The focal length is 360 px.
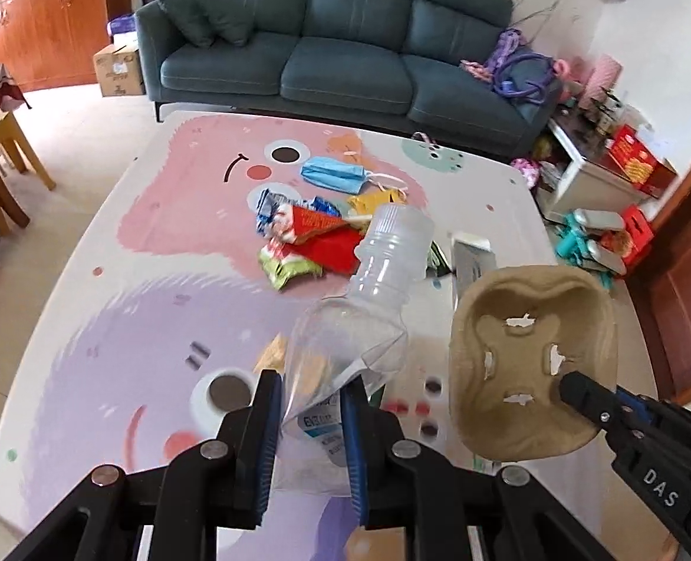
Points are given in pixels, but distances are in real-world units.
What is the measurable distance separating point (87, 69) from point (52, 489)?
295.6 centimetres

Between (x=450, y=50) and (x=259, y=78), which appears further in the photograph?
(x=450, y=50)

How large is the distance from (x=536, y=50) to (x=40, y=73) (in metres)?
3.997

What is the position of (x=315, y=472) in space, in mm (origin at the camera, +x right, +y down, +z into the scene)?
(-10, 72, 122)

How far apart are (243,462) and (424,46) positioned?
2472mm

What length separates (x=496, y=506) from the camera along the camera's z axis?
0.063m

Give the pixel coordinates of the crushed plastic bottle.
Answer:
(369,296)

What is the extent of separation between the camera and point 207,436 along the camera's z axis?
290 millimetres

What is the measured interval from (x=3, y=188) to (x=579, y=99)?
11.467ft

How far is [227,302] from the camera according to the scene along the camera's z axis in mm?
377

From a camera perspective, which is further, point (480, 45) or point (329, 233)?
point (480, 45)

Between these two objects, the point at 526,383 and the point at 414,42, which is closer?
the point at 526,383

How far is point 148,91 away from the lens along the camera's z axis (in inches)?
61.51

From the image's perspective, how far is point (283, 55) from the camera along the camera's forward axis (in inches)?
63.31

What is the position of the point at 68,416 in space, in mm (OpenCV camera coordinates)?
(-268, 135, 263)

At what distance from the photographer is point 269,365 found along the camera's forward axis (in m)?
0.300

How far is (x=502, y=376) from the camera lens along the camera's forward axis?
17.9 cm

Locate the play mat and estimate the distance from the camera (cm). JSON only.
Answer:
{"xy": [98, 290], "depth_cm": 35.1}

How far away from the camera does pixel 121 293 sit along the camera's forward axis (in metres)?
0.356
